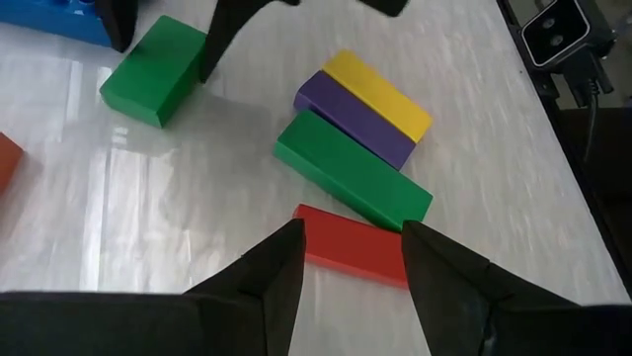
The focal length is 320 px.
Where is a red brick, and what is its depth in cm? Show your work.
Location: (348, 246)
Edges: (343, 273), (359, 221)
Apparent size = √((359 − 343)² + (273 − 221)²) = 54 px
Real size ≈ 2.6 cm
Distance = focal length × real size ÷ apparent size = 320 × 2.6 ÷ 54 = 15.4 cm
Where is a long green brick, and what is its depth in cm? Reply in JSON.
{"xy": [352, 178], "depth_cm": 16.9}
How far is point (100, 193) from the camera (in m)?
0.151
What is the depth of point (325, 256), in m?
0.147
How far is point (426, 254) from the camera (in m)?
0.084
